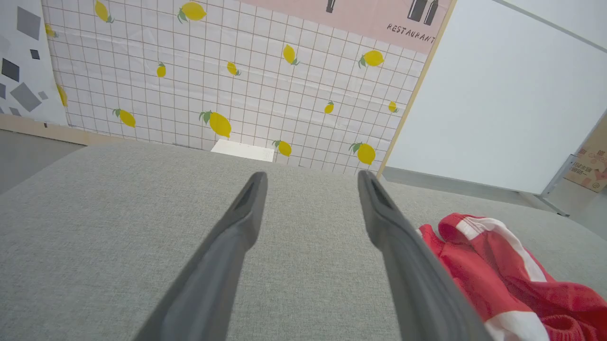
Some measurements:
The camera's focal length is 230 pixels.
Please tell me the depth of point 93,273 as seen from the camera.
192 mm.
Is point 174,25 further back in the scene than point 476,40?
No.
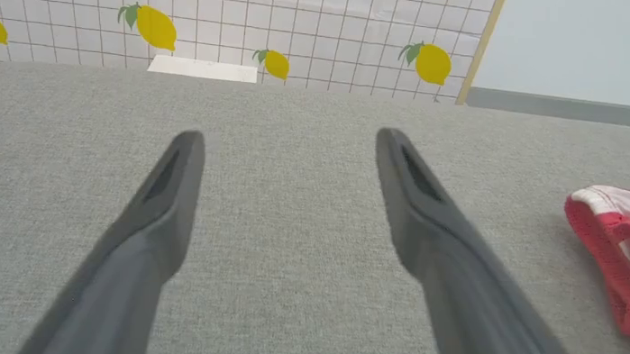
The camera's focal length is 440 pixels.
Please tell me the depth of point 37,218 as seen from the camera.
249 mm.
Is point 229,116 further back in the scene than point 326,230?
Yes.
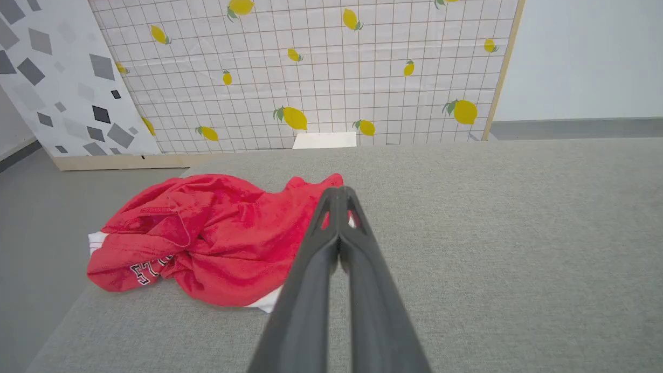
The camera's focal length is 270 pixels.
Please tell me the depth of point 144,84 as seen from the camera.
888 mm.
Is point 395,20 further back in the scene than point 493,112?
No.
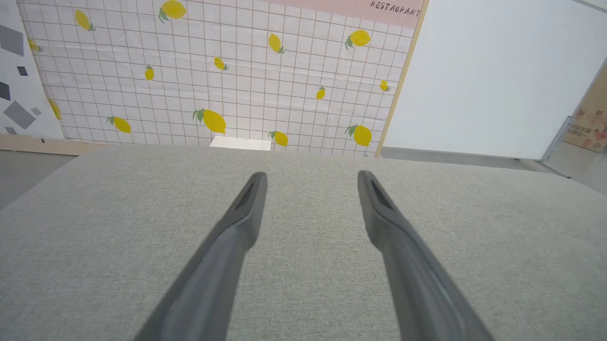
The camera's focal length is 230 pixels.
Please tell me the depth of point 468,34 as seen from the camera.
955 mm.
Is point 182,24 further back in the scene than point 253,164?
Yes.
